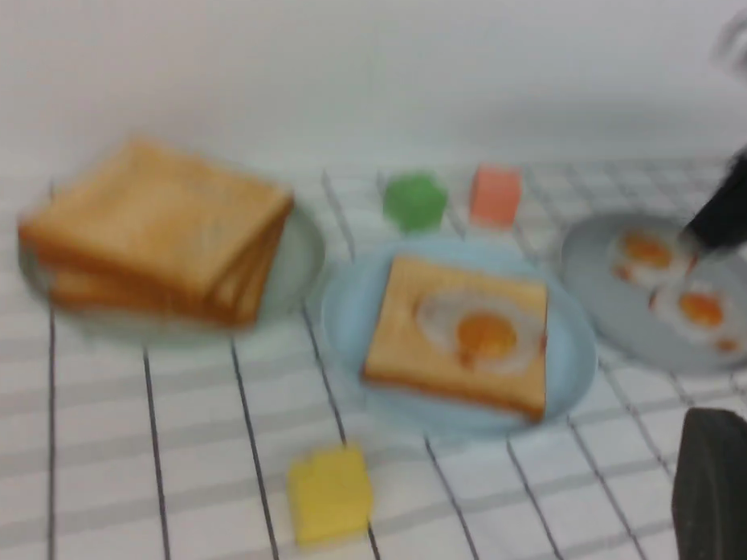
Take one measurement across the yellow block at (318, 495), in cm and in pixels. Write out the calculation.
True span ≈ 4.1 cm
Edges: (289, 503), (370, 484)
Span in the image = √((370 - 289)² + (503 - 484)²) = 83 px
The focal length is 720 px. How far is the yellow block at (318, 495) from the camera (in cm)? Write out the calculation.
Depth = focal length × true span / span in the image = 720 × 4.1 / 83 = 35.6 cm
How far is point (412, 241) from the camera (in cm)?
55.6
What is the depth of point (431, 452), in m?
0.43
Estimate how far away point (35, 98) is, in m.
0.50
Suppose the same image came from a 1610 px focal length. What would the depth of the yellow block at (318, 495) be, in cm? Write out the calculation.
Depth = focal length × true span / span in the image = 1610 × 4.1 / 83 = 79.5 cm
